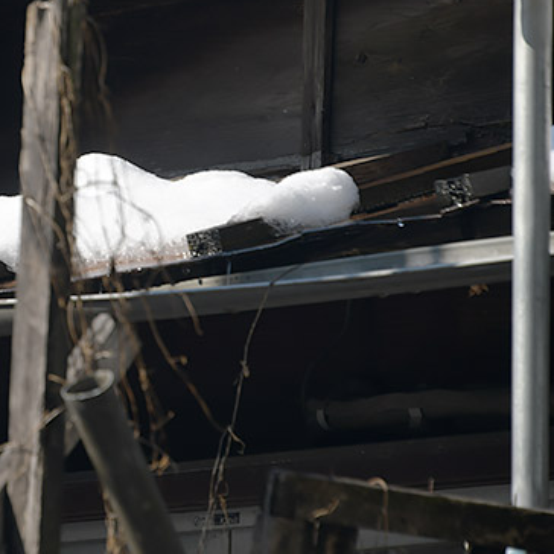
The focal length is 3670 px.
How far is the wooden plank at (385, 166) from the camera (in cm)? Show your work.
Edge pixels: (348, 175), (453, 152)
Real size ≈ 22.8 cm
Apparent size = sqrt((453 - 348)^2 + (175 - 152)^2) = 107 px
Depth = focal length * real size / apparent size = 3670 * 22.8 / 107 = 782.0 cm
